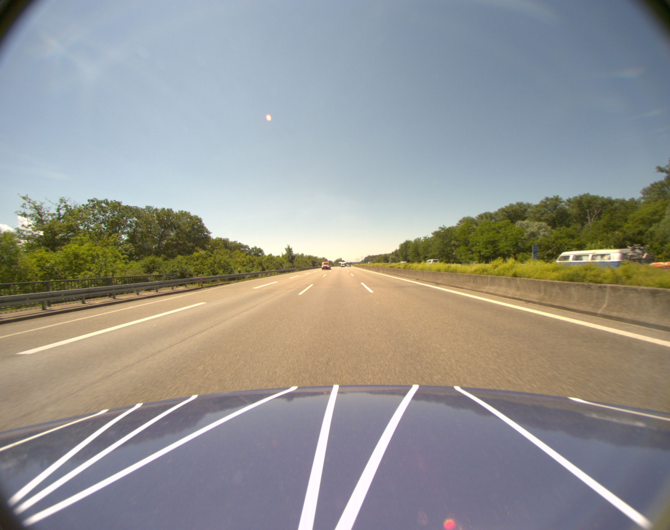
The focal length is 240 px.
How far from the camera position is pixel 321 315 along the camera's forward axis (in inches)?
298

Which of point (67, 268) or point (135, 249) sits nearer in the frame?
point (67, 268)

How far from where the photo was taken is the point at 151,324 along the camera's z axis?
23.1ft

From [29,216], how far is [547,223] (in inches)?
3539

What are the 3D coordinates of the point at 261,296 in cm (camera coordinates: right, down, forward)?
(-399, 155, 1251)

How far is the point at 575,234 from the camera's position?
77884mm

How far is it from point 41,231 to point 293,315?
49.6 metres

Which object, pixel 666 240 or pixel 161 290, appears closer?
pixel 161 290

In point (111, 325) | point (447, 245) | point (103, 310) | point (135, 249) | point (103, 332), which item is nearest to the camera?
point (103, 332)

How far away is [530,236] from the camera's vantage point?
5195 cm

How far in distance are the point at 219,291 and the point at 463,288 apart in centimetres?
1491

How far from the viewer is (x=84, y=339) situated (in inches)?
224

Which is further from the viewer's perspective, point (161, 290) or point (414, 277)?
point (414, 277)

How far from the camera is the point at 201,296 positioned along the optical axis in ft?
44.1

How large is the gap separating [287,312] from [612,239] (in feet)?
167

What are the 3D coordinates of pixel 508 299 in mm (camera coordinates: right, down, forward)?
(6885, 1268, 9424)

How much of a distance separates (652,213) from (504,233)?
36.5m

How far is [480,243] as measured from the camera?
51169mm

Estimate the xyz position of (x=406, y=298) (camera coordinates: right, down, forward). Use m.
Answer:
(3.16, 1.38, 10.50)

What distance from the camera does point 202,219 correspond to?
65656 mm

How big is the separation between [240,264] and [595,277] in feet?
114

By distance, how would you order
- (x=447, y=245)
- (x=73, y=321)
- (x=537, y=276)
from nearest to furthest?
(x=73, y=321), (x=537, y=276), (x=447, y=245)

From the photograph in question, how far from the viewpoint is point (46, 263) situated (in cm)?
1617
